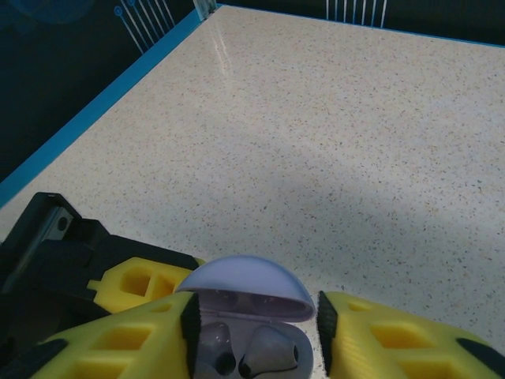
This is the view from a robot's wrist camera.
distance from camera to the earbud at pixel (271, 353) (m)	0.098
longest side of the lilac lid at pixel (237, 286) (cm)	4.1
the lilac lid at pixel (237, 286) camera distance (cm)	9.6
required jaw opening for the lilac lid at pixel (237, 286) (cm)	2.2
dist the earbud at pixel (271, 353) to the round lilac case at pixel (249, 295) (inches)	0.7
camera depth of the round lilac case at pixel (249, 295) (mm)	100
